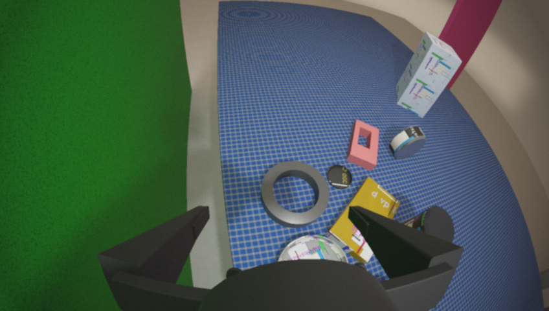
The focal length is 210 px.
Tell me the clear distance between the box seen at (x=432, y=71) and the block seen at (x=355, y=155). 19.1 centimeters.
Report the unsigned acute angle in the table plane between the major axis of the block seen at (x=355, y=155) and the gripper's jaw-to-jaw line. 68 degrees.
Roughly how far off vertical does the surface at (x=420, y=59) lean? 1 degree.
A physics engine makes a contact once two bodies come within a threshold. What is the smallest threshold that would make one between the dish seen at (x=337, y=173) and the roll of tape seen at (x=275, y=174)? 1.5 centimeters.
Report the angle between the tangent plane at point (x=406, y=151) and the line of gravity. 0 degrees.
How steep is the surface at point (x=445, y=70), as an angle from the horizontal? 90 degrees.
